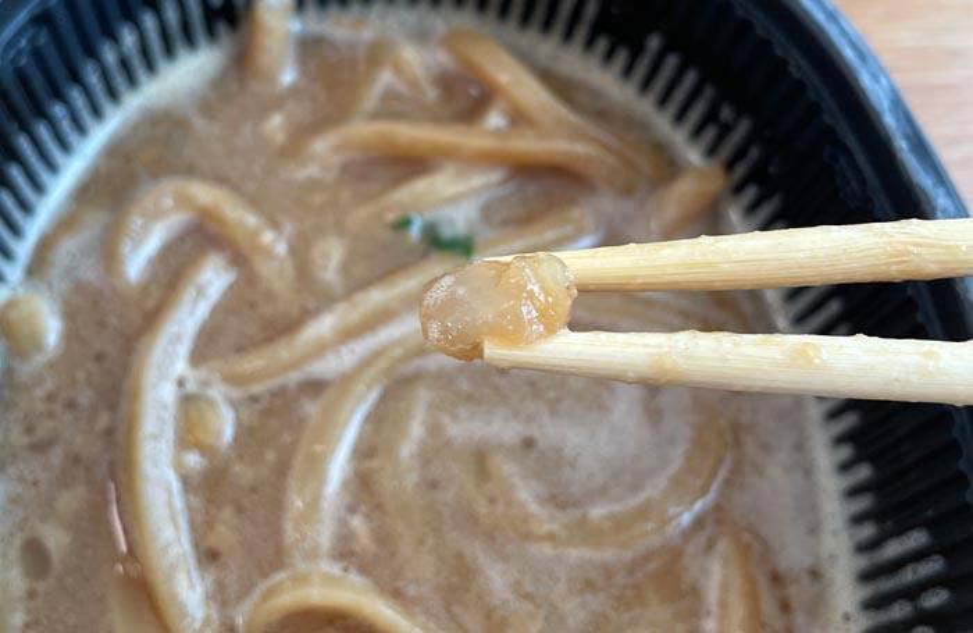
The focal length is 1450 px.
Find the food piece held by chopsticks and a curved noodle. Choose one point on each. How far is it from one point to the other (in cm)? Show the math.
Food piece held by chopsticks: at (496, 305), depth ~ 18.0 cm
Curved noodle: at (385, 302), depth ~ 22.8 cm
Offset in the image plane ~ 1.7 cm
Depth offset = 22.8 - 18.0 = 4.8 cm
Distance = sqrt(offset in the image plane**2 + depth offset**2) = sqrt(1.7**2 + 4.8**2) = 5.1 cm
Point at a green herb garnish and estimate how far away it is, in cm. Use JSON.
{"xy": [434, 235], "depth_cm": 23.8}
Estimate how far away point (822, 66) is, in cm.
21.7
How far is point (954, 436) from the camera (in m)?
0.204
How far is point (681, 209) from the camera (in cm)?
24.0
